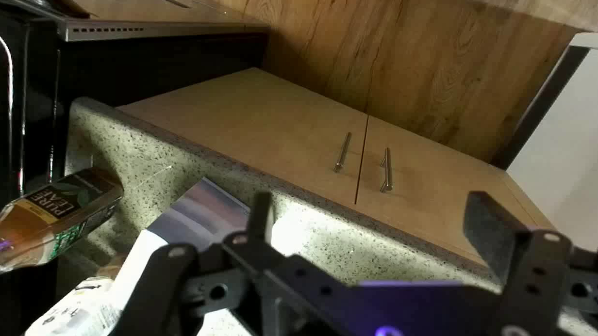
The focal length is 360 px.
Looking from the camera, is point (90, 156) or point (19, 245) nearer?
point (19, 245)

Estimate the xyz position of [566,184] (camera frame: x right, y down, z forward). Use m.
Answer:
(0.632, 0.040, 0.833)

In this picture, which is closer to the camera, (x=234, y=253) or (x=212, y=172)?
(x=234, y=253)

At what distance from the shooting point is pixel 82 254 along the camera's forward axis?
56.2 centimetres

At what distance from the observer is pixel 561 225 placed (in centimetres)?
79.2

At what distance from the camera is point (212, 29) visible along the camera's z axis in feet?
2.450

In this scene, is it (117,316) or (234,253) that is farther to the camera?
(117,316)

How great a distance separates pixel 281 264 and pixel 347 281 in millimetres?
404

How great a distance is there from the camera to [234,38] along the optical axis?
2.940ft

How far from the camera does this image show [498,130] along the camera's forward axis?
114.1cm

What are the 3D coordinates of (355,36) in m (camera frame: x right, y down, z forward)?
(0.182, -0.424, 1.147)

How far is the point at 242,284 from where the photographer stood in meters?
0.113

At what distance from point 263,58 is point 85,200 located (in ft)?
2.982

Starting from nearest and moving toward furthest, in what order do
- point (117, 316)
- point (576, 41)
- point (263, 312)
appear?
point (263, 312) < point (117, 316) < point (576, 41)

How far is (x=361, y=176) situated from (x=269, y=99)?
1.147 ft

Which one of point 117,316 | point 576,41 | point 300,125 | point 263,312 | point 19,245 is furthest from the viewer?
point 576,41

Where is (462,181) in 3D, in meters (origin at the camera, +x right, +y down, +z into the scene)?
(0.353, 0.028, 0.765)

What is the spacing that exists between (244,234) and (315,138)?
1.906 ft

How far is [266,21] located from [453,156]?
2.436 ft

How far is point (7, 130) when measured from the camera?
1.380 feet

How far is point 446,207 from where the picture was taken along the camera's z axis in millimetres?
589

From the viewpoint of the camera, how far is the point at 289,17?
3.861 ft

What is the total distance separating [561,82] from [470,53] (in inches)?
10.40
